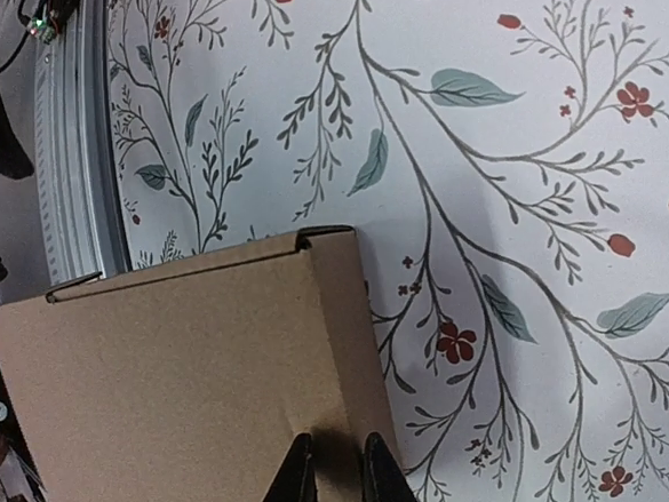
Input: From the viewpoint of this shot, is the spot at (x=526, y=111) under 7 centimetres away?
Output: no
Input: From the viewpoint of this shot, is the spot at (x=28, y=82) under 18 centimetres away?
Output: no
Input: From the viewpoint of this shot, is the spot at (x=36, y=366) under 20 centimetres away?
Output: yes
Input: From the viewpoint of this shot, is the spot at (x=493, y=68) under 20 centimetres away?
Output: yes
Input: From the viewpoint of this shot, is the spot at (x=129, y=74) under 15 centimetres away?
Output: no
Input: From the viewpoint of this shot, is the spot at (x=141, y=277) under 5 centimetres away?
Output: no
